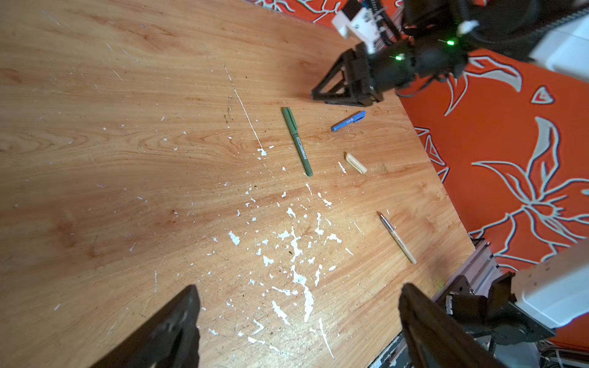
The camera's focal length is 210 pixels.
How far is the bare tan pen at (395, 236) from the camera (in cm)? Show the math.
Actual span ≈ 12.5 cm
Opposite edges: (378, 212), (415, 263)
Apparent span = sqrt((415 - 378)^2 + (263 - 212)^2) = 63 px
Distance = focal length * actual span / apparent span = 210 * 12.5 / 63 = 41.7 cm
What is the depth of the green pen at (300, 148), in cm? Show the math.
Actual span ≈ 13.8 cm
Opposite edges: (285, 107), (311, 176)
Apparent span = sqrt((311 - 285)^2 + (176 - 107)^2) = 74 px
Distance = focal length * actual span / apparent span = 210 * 13.8 / 74 = 39.2 cm
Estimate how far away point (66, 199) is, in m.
0.22
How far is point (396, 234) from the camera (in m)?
0.43
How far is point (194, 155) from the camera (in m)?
0.30
